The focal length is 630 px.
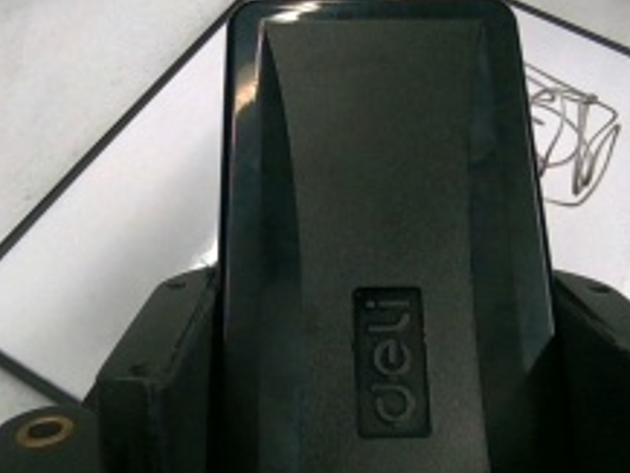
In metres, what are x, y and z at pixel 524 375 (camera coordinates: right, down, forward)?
(0.026, 0.018, 0.078)

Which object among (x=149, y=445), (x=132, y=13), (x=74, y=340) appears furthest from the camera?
(x=132, y=13)

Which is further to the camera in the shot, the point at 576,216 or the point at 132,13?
the point at 132,13

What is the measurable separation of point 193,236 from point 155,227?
0.012 m

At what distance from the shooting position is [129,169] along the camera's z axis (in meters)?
0.199

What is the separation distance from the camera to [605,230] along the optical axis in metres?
0.195

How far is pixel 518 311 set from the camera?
0.266 feet

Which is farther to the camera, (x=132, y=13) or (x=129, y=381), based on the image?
(x=132, y=13)

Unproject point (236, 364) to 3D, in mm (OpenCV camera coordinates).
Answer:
(-10, 16, 79)

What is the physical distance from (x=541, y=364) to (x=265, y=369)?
0.115ft

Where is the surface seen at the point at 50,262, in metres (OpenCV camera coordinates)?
(-0.076, 0.008, 0.181)

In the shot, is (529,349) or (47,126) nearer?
(529,349)

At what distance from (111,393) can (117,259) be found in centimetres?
12.4

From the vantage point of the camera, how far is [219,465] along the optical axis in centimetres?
7.6

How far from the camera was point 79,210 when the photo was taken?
0.191 m

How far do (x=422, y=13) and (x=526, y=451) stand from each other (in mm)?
64

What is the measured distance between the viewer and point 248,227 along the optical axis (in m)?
0.085

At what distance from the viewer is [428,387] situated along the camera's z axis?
0.077 m

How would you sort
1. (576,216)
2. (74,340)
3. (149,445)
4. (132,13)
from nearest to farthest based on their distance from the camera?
1. (149,445)
2. (74,340)
3. (576,216)
4. (132,13)

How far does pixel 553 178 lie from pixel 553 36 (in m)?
0.068

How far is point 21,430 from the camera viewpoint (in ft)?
0.207

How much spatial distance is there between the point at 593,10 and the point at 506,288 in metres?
0.215

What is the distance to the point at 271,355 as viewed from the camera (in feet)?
0.258
